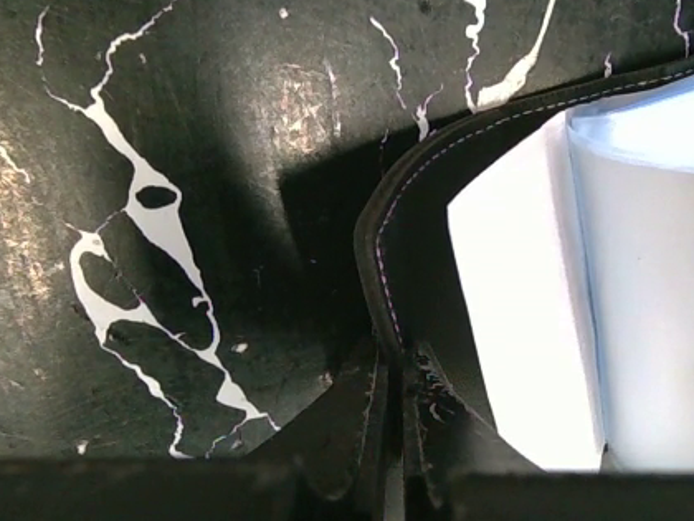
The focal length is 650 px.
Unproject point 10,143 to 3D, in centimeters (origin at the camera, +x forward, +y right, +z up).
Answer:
(12.1, -6.0, 2.1)

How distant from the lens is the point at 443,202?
140mm

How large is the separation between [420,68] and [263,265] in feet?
0.176

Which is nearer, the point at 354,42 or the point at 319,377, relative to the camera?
the point at 354,42

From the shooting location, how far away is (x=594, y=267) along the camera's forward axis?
146 millimetres

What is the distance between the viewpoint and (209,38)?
0.125 m

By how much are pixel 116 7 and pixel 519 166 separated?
8.5 cm

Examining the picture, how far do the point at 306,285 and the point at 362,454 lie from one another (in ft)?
0.220

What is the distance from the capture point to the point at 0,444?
13.7 cm

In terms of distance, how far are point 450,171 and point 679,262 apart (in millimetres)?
54

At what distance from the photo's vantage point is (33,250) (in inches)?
5.03

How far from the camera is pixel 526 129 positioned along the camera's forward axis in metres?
0.140

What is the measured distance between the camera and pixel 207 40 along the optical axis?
12.5cm

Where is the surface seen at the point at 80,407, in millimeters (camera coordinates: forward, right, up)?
(139, -56, -31)

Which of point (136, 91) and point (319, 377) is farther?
point (319, 377)

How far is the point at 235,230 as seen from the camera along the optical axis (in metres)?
0.137

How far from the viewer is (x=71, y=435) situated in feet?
0.461

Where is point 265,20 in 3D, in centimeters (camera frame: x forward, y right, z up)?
(12.6, -1.6, 4.6)

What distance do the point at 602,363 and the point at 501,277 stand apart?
0.037 meters

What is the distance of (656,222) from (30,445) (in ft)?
0.464
